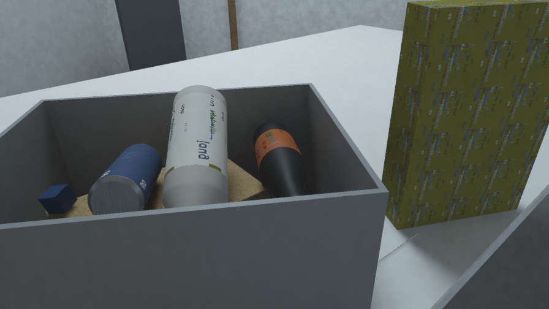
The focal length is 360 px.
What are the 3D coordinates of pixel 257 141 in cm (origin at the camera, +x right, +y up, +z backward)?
(-2.5, 1.9, -52.3)

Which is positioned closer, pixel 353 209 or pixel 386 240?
pixel 353 209

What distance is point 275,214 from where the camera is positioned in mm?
306

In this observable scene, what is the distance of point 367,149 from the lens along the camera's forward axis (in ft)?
2.411

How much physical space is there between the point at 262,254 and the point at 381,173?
39.1 cm

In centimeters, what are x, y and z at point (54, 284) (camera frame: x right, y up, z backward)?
(-18.7, -11.1, -31.1)

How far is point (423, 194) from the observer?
1.632 feet

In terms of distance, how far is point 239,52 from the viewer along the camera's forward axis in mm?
1474

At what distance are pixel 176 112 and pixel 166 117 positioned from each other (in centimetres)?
12.6

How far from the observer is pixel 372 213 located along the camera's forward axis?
1.047ft

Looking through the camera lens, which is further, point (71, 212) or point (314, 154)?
point (314, 154)

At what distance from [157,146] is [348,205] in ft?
1.222

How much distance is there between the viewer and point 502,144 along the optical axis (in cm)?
48.5

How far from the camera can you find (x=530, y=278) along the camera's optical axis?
4.929 feet

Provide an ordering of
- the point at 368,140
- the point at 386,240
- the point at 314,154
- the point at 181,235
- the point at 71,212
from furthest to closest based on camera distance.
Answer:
the point at 368,140
the point at 314,154
the point at 386,240
the point at 71,212
the point at 181,235

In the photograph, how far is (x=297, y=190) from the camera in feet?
1.241

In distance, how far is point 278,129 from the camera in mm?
523

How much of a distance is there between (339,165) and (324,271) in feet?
0.433

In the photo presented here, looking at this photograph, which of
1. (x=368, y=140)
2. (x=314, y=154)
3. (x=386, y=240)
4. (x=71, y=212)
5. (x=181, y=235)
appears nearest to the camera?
(x=181, y=235)

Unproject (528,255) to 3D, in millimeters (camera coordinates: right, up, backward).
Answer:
(1124, -446, -1616)

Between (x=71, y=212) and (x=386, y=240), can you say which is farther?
(x=386, y=240)

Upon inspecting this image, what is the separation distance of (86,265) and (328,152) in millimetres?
302

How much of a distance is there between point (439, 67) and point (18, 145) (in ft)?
1.682
